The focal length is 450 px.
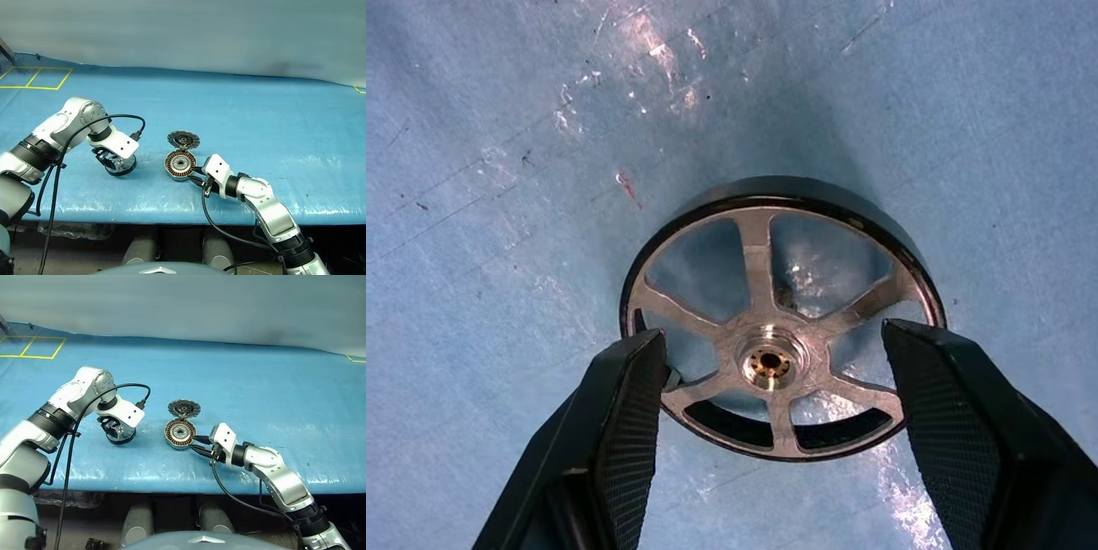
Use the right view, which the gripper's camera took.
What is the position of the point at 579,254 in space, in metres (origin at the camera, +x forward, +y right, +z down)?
(0.132, -0.047, -0.009)

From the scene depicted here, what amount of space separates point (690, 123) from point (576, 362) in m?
0.084

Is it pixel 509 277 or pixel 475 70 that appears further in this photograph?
pixel 509 277

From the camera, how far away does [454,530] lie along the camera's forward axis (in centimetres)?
17.9

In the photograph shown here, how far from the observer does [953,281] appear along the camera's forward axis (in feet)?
0.438

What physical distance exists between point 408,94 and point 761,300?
107mm

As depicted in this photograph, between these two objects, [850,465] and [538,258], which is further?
[850,465]

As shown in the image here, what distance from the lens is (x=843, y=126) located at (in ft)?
0.387

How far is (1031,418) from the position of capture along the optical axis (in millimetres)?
66

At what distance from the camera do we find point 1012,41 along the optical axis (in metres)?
0.110

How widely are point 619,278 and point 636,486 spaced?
7.0 centimetres

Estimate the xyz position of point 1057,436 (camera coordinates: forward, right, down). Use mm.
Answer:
(63, 45, 22)

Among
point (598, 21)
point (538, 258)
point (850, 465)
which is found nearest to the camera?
point (598, 21)

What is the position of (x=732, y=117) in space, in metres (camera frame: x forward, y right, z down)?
(0.118, -0.001, -0.044)

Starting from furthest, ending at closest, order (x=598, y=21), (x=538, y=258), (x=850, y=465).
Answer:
(x=850, y=465) → (x=538, y=258) → (x=598, y=21)

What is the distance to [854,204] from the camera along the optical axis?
111 mm

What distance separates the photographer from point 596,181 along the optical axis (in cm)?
12.4

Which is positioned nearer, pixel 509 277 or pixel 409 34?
pixel 409 34

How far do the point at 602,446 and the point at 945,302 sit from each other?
0.110 m

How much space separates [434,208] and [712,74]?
0.286 ft

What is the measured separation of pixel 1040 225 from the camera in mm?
127

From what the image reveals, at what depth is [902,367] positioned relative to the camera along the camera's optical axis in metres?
0.102

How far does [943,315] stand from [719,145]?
7.4cm
